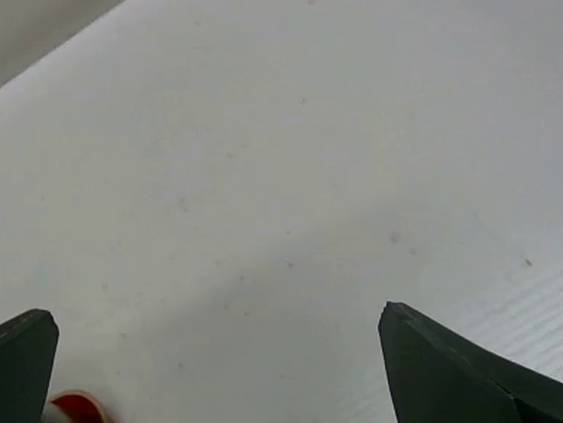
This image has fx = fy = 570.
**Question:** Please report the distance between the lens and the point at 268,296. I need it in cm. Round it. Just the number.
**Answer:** 33

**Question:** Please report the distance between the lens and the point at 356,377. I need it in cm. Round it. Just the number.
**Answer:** 29

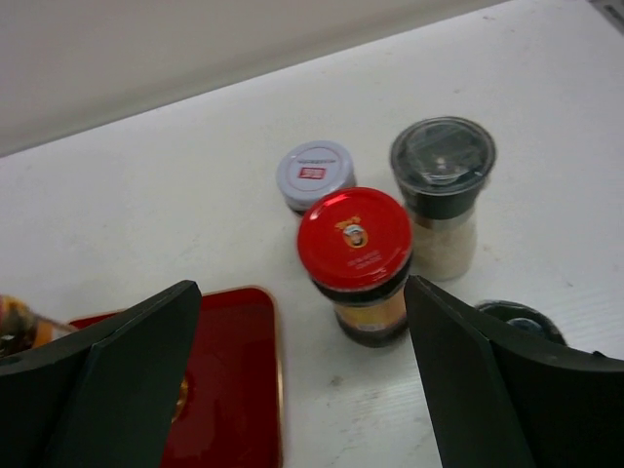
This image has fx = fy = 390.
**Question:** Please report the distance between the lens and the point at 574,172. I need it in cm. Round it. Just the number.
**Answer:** 35

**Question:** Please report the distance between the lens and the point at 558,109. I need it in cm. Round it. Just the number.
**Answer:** 39

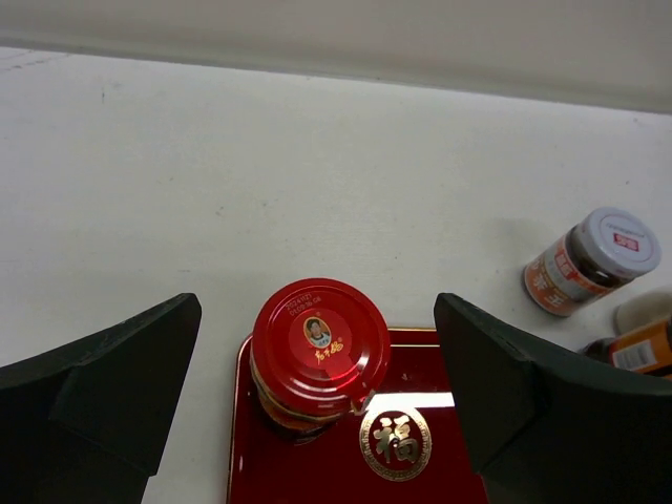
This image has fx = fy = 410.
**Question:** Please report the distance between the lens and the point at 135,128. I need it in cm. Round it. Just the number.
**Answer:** 41

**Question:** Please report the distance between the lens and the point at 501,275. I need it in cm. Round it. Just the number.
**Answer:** 40

